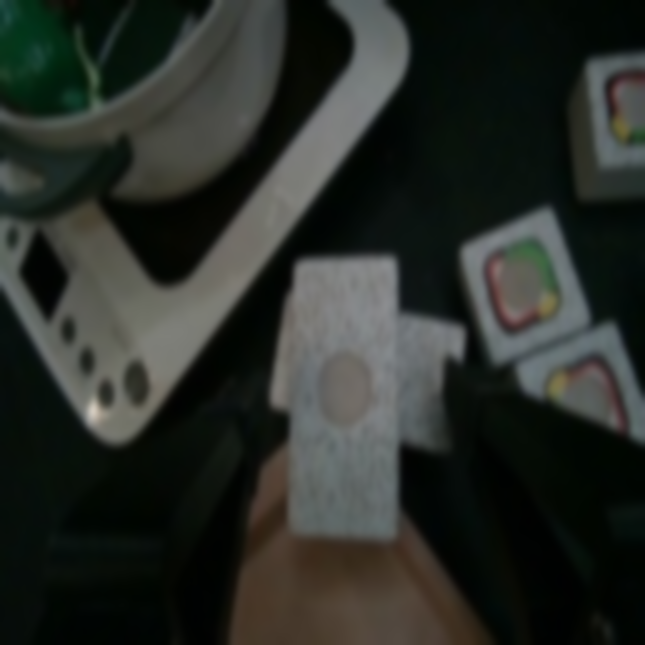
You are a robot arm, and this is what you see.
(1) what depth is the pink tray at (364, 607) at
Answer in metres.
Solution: About 0.167 metres
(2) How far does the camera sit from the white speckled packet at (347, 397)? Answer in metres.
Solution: About 0.154 metres
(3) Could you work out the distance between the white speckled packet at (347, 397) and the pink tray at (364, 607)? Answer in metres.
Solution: About 0.064 metres
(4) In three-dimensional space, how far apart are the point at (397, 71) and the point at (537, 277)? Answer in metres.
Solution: About 0.086 metres
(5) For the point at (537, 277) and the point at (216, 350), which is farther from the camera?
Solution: The point at (216, 350)
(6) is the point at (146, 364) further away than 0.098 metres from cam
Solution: Yes
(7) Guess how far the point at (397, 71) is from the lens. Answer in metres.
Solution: About 0.184 metres
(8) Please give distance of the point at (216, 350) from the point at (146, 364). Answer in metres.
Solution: About 0.030 metres
